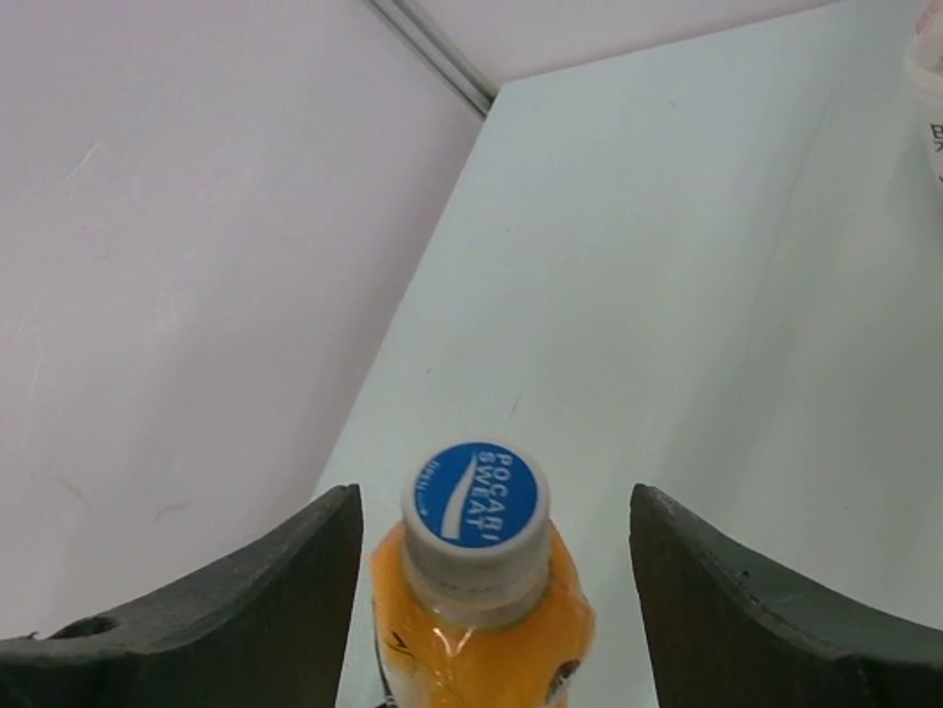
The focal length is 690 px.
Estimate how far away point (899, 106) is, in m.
0.474
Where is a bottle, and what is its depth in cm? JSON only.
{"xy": [482, 606], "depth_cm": 14.7}
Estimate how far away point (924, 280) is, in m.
0.420
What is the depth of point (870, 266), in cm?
44.6
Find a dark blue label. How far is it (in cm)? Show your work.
Position in the image: (478, 491)
Endpoints: (415, 496), (538, 496)
Apparent size = 538 - 415 = 123 px
Real size ≈ 2.5 cm
Distance from the camera = focal length * real size / apparent size = 690 * 2.5 / 123 = 14.0 cm
